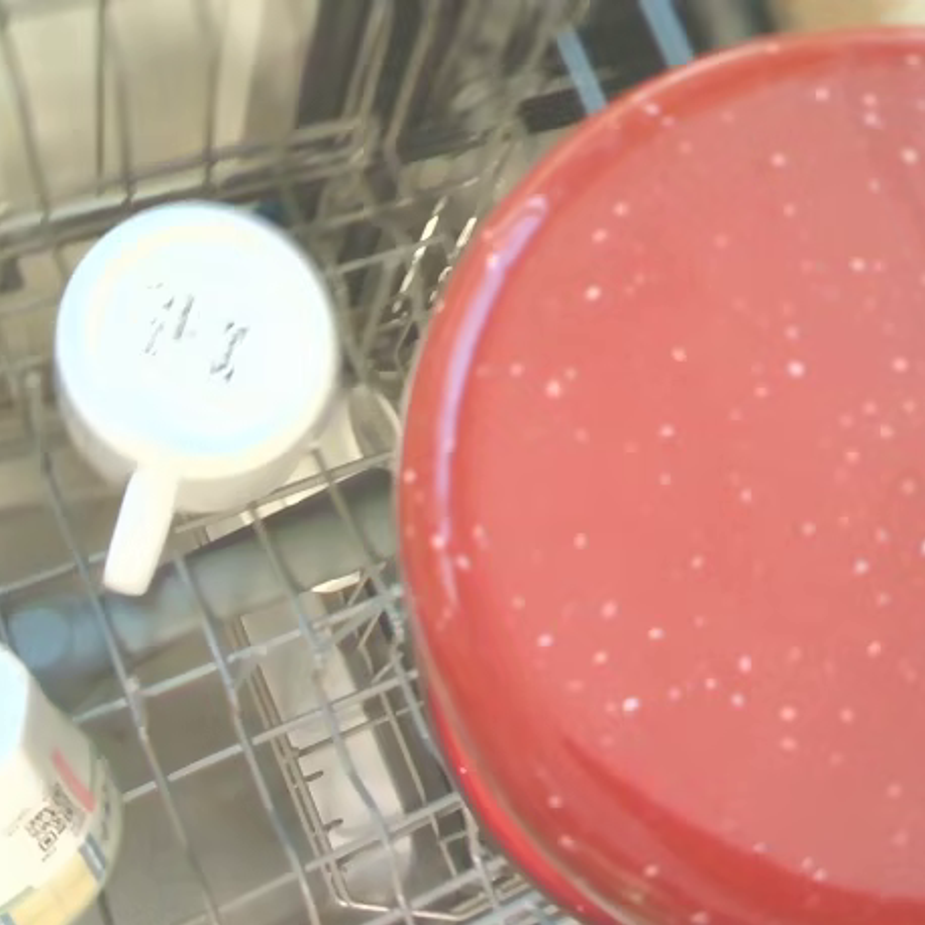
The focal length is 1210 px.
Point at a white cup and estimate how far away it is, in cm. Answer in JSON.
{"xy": [198, 352], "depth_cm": 39.3}
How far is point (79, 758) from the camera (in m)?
0.36
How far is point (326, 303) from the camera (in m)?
0.40
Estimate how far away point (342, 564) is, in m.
0.47
